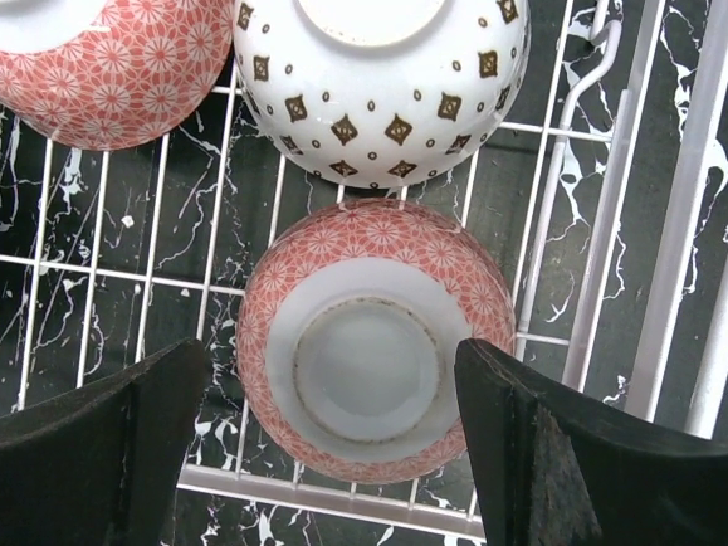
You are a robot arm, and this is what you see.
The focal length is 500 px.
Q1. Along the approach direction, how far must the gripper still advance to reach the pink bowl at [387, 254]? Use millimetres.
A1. Approx. 31 mm.

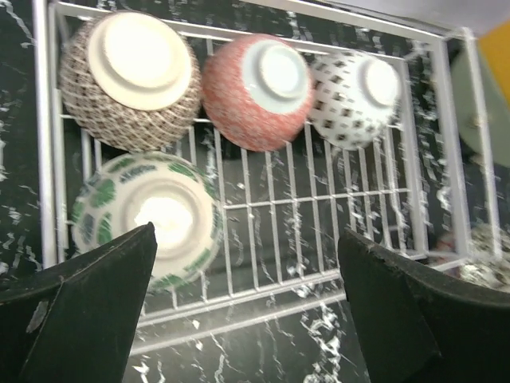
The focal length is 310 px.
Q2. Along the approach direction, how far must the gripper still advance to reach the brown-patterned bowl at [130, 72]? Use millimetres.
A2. Approx. 117 mm.

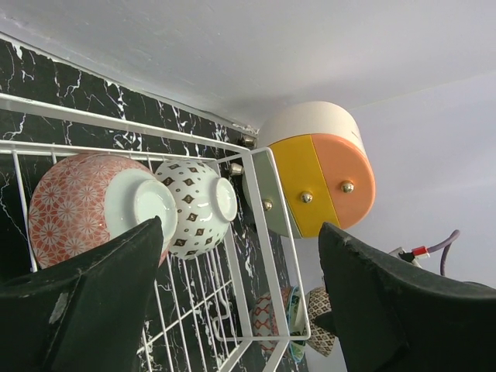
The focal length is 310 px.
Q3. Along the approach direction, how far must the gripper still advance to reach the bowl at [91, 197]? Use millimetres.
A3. Approx. 40 mm.

